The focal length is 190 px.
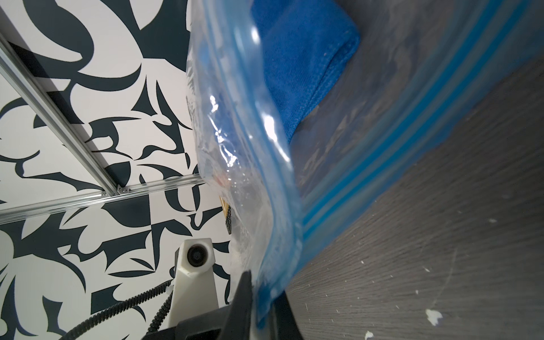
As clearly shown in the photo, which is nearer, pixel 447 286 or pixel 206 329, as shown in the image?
pixel 447 286

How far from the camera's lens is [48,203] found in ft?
2.201

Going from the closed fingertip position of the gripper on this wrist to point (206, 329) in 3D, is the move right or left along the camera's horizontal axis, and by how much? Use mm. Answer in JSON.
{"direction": "left", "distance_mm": 38}

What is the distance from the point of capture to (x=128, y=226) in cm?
70.9

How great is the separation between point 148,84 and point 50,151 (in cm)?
34.4

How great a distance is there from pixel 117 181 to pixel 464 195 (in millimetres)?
913

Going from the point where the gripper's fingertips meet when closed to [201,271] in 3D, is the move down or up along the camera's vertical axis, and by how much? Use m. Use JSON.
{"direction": "down", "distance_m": 0.044}

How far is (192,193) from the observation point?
828mm

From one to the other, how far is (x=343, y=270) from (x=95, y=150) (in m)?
0.740

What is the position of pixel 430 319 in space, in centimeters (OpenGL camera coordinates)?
(10.5, -8.5, -11.8)

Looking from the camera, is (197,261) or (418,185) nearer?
(418,185)

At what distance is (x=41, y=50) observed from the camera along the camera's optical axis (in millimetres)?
381

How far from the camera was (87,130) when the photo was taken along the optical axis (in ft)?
1.762

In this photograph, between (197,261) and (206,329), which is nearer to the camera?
(206,329)

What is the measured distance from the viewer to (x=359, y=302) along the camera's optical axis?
172 millimetres

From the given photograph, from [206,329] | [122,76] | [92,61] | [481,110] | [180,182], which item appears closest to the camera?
[481,110]

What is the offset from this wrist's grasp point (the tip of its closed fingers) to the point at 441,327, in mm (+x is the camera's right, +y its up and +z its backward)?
(106, -35, -17)

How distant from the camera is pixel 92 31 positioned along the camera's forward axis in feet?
1.270

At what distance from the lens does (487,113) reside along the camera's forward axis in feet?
0.259

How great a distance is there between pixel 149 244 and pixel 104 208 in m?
0.221

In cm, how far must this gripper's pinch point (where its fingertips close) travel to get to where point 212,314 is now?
6.7

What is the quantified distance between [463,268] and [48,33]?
65.3 centimetres

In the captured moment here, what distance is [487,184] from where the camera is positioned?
0.276 feet

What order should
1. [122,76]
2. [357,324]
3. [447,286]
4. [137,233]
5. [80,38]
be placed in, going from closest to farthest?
1. [447,286]
2. [357,324]
3. [80,38]
4. [122,76]
5. [137,233]

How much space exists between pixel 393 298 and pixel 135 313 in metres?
0.740

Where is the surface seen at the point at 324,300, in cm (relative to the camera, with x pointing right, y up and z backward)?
(7.4, -14.3, -22.6)

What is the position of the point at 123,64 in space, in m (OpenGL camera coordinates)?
(-0.328, 0.236, -0.450)
